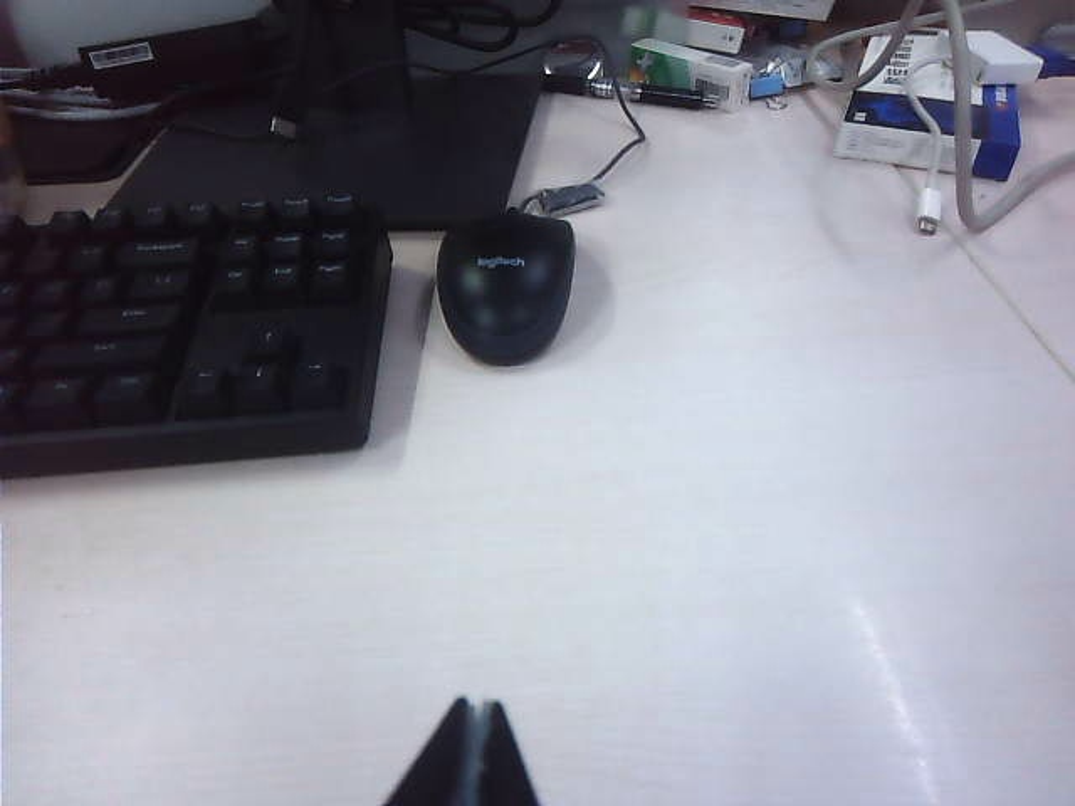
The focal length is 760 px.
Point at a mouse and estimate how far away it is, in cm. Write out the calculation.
Pixel: (506, 286)
Edges: (436, 277), (570, 298)
Apparent span = sqrt((570 - 436)^2 + (298 - 277)^2) = 136 px
Physical span ≈ 5.8 cm
Depth = focal length * physical span / apparent span = 760 * 5.8 / 136 = 32.4 cm
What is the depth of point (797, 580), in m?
0.24
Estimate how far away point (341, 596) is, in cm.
23.8
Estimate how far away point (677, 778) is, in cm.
19.4
